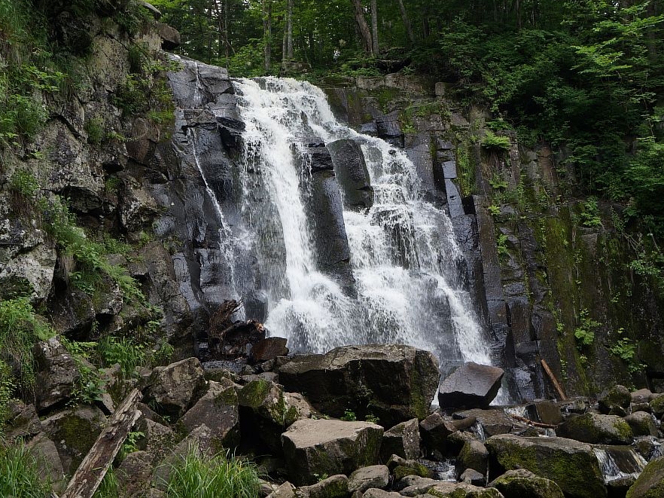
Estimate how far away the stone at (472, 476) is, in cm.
616.8
